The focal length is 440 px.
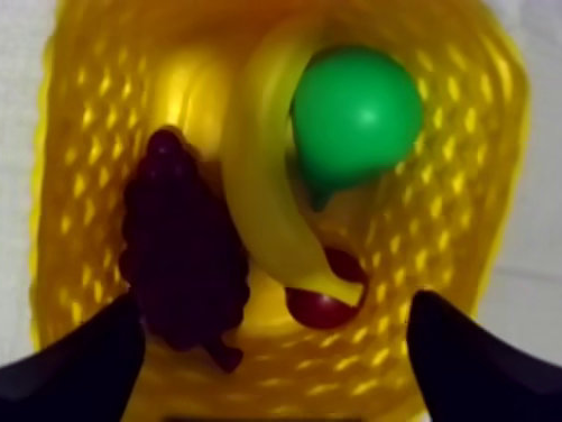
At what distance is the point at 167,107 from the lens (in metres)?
0.224

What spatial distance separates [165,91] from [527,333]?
32.3 cm

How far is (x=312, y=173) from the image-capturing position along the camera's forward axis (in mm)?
221

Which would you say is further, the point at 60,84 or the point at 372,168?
the point at 372,168

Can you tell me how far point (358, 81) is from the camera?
0.610 ft

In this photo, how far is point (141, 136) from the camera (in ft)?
0.707

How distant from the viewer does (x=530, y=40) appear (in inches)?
9.81

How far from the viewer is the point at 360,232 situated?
0.838 feet

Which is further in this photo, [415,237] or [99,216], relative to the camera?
[415,237]

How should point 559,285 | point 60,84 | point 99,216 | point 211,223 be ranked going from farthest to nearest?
1. point 559,285
2. point 211,223
3. point 99,216
4. point 60,84

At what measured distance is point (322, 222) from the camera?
0.254 m

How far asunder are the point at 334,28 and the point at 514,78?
0.097 metres

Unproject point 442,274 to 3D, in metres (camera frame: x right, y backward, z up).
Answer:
(0.077, -0.197, -0.030)

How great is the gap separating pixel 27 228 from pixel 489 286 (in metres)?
0.313

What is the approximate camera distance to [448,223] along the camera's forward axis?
0.647ft

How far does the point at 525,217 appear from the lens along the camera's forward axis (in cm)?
28.0

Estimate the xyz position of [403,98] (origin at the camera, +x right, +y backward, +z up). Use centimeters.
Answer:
(5.5, -18.9, 5.1)

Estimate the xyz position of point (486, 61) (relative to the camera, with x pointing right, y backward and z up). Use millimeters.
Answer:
(86, -162, 64)

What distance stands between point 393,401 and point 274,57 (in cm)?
17.9

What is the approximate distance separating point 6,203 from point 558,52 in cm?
38.3

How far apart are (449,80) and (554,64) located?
13.9cm

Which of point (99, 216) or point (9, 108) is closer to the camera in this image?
point (99, 216)

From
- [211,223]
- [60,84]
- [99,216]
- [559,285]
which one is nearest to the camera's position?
[60,84]
